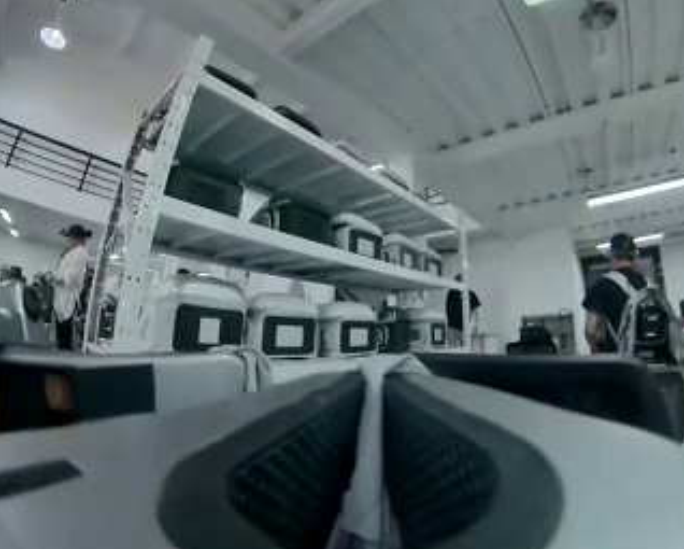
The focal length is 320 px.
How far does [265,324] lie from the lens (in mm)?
1178

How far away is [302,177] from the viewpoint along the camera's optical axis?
1502 mm

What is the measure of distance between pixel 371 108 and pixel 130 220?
74.36 inches

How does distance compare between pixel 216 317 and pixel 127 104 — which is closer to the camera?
pixel 216 317

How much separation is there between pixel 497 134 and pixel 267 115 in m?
2.33

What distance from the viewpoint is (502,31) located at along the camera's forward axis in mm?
1465

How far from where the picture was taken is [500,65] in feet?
5.75

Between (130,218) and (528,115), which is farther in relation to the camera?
(528,115)

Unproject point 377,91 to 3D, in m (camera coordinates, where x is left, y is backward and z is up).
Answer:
(-0.254, -2.183, 1.377)

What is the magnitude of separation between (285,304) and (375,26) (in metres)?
1.67

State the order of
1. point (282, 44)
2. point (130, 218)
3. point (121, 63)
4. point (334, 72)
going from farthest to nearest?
point (121, 63) → point (334, 72) → point (282, 44) → point (130, 218)

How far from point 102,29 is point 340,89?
3.85 m

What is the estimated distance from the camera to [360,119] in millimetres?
2198

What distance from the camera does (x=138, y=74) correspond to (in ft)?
12.59

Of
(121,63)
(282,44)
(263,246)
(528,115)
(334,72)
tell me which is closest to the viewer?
(263,246)

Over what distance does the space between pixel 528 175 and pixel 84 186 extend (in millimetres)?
7399

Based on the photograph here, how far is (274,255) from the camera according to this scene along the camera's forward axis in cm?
129.5

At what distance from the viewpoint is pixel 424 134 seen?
272.4 cm

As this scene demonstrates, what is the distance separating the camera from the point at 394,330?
172.0cm

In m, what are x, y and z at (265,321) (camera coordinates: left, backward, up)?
(0.273, -1.179, -0.173)

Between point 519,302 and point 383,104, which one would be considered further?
point 519,302

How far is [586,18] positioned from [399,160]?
1.82m

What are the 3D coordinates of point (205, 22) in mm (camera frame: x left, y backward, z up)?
(782, -1361, 1308)
